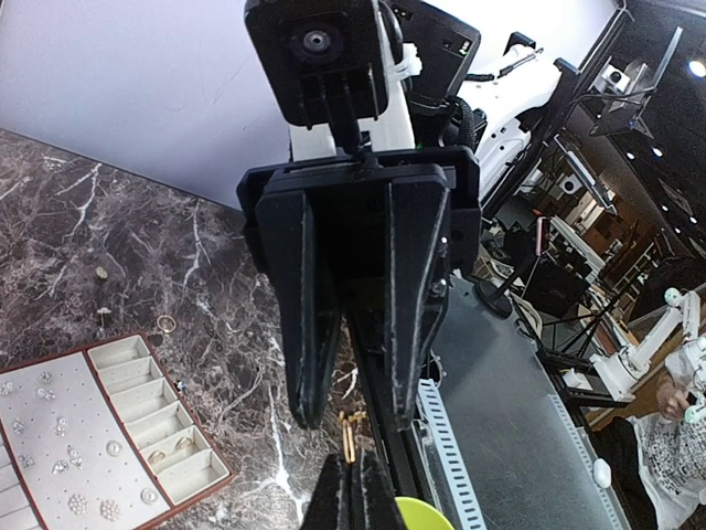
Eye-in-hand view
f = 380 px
* **pixel column 163, row 399 distance from viewpoint:** 27.7 cm.
* **distance between pixel column 107, row 50 and pixel column 370, row 38:** 58.1 cm.
* **measured depth of pixel column 200, row 301:** 40.7 cm.
* **depth of pixel column 107, row 50:** 44.5 cm.
* **pixel column 616, row 378 range from camera:** 79.8 cm.
* **farthest of pixel column 660, row 300 and pixel column 367, row 109:** Pixel column 660, row 300.
* **pixel column 660, row 300 / pixel column 367, row 109 distance:** 298.8 cm.
* **pixel column 370, row 38 range from camera:** 9.5 cm.
